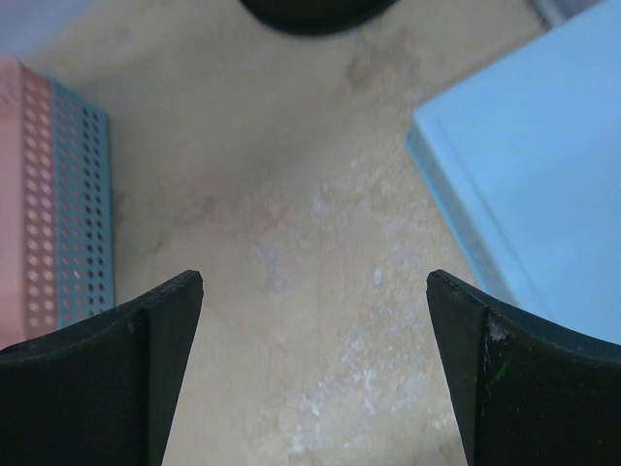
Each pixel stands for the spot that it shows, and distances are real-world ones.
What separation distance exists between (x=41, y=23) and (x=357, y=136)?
19.63 inches

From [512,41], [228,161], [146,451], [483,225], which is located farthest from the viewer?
[228,161]

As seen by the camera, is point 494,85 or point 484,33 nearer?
point 494,85

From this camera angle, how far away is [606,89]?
0.262 metres

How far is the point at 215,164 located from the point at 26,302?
229 mm

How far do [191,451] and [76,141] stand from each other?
37.5cm

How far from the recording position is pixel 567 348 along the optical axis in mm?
74

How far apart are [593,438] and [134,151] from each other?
50.9cm

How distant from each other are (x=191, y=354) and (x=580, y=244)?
0.387m

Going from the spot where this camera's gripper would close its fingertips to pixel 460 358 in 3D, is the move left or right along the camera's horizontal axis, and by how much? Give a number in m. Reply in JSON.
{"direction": "right", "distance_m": 0.045}

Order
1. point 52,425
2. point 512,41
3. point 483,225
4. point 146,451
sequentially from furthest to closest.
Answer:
point 512,41 > point 483,225 > point 146,451 > point 52,425

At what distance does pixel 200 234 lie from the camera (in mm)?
436

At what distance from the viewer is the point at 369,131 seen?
1.284 ft

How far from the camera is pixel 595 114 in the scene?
263 millimetres

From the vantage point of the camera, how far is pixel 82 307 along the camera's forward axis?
1.317 feet

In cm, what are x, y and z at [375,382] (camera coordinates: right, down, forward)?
(5.8, 14.1, 37.2)

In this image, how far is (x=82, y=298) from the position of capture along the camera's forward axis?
402mm

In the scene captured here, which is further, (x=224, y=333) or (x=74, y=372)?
(x=224, y=333)

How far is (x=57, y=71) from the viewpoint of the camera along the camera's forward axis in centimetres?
51.5

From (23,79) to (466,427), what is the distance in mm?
477

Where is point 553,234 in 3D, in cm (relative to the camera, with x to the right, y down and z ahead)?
(16.6, -0.3, 26.5)

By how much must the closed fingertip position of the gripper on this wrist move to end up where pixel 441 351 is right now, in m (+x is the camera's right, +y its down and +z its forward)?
(0.045, 0.024, -0.016)

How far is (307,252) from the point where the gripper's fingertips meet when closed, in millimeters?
251

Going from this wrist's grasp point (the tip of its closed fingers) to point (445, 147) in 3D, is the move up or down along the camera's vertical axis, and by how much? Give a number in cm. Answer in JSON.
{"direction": "up", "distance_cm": 8.5}

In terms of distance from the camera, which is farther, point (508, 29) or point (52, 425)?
point (508, 29)

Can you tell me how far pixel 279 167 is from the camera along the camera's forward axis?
415 mm

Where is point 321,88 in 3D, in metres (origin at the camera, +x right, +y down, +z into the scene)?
(0.005, -0.161, 0.409)
